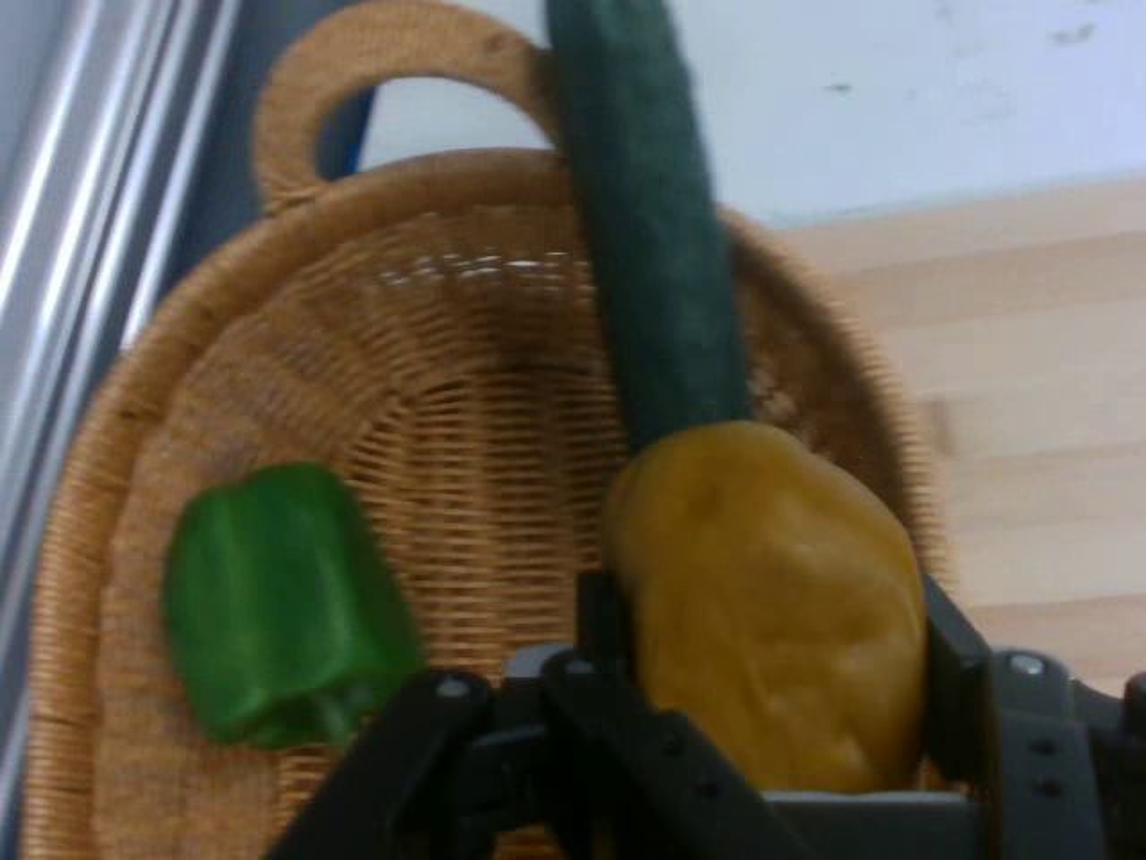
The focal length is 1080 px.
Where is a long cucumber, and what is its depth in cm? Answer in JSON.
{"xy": [649, 235], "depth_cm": 27.3}
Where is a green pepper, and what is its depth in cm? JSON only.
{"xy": [285, 606], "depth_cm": 31.7}
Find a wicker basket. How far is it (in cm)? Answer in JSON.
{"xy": [448, 412], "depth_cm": 38.0}
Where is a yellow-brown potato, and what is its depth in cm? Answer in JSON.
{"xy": [772, 602], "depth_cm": 15.1}
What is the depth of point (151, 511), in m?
0.345
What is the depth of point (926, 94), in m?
0.383
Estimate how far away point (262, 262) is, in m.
0.344
